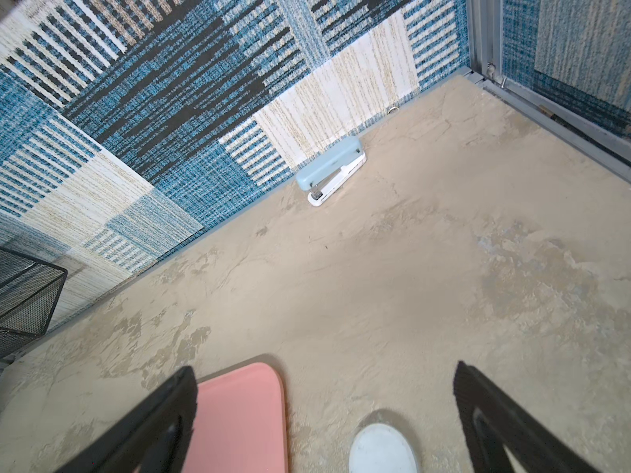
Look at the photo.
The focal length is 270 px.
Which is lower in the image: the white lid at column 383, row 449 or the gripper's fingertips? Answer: In the image, the white lid at column 383, row 449 appears lower than the gripper's fingertips.
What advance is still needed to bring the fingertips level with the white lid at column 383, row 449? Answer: Looks like 5.4 centimeters.
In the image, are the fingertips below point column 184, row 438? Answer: No.
